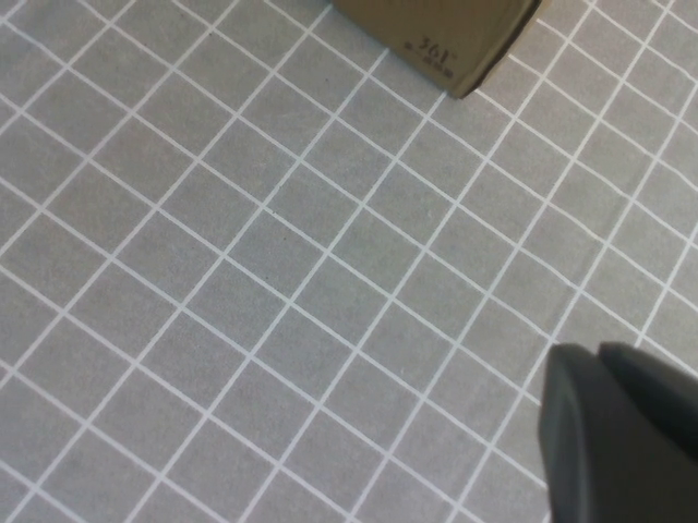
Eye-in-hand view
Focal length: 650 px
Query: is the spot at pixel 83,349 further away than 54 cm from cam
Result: no
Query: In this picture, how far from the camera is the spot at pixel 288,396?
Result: Around 36.9 cm.
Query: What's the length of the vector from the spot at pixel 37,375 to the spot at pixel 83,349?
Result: It comes to 2.6 cm.
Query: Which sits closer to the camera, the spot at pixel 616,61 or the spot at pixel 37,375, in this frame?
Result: It's the spot at pixel 37,375.
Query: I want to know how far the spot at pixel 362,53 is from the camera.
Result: Estimated at 43.6 cm.
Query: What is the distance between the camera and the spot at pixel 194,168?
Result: It's 39.3 cm away.
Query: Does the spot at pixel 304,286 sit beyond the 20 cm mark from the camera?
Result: yes
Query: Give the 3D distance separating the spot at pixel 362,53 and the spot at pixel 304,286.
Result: roughly 16.4 cm
